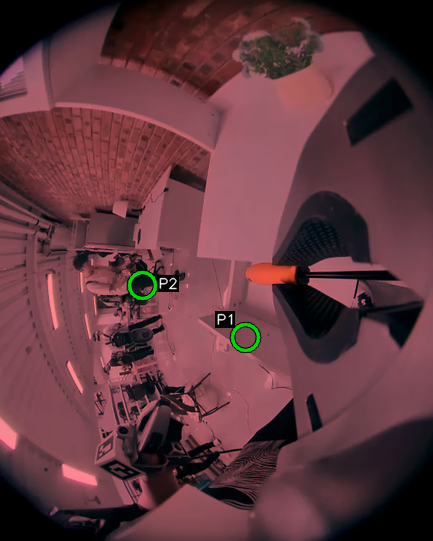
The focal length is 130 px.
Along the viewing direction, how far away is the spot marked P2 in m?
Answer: roughly 1.7 m
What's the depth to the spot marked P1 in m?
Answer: roughly 0.3 m
